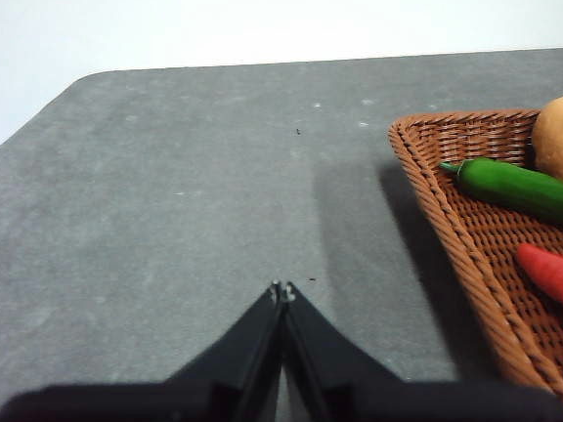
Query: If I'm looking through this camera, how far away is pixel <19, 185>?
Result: 42 cm
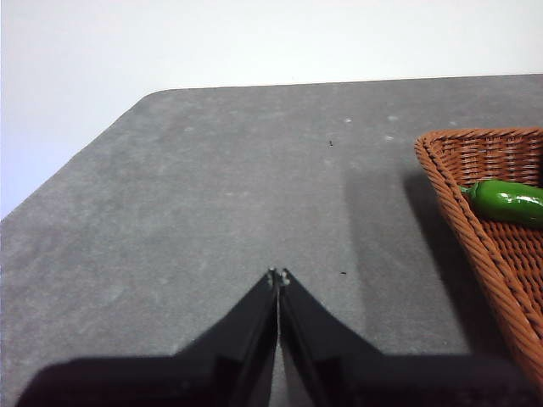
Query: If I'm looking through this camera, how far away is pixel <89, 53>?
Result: 72 cm
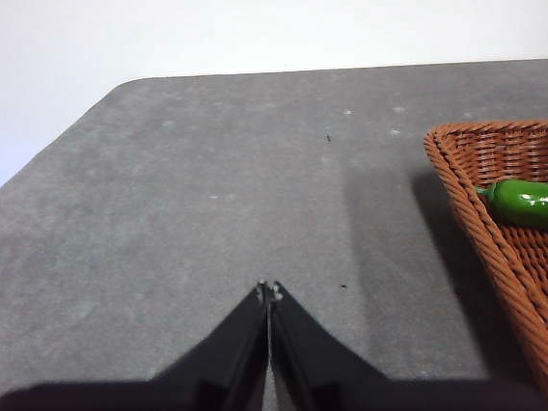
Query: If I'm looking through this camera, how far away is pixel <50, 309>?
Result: 29 cm
